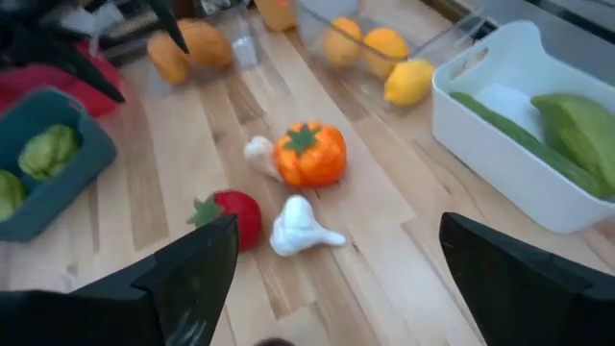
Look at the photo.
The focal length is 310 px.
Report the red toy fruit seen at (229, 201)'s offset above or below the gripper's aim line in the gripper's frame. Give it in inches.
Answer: It's 3.0 inches down.
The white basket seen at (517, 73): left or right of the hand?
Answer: Right!
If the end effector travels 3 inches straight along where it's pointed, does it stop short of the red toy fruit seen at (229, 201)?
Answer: Yes.
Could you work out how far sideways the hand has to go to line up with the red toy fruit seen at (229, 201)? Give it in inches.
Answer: Just about 3.6 inches to the left.
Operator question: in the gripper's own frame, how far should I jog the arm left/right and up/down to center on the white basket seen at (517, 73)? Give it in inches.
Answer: Move 9.3 inches to the right and 1.6 inches up.
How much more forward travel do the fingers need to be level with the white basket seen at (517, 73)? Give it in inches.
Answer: The white basket seen at (517, 73): 11.7 inches.
